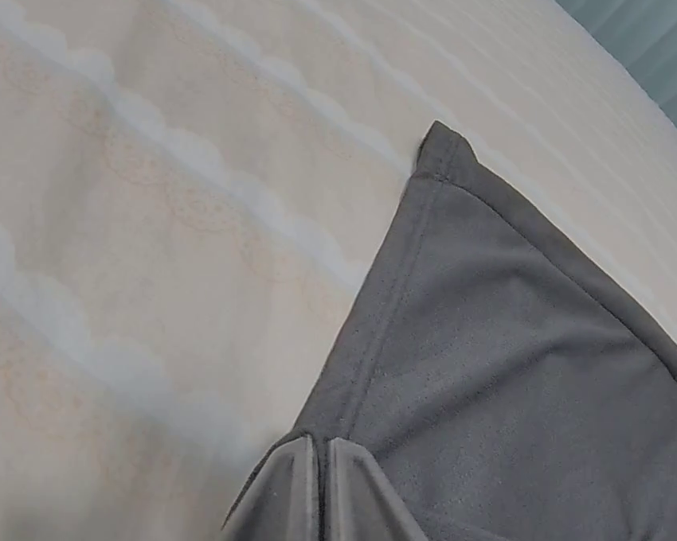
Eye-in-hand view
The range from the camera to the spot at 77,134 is 12.5cm.
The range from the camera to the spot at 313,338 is 14.1cm.
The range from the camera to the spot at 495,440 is 14.9cm.
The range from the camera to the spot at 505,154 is 27.4cm.
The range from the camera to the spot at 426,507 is 12.3cm.
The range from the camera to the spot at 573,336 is 20.2cm.
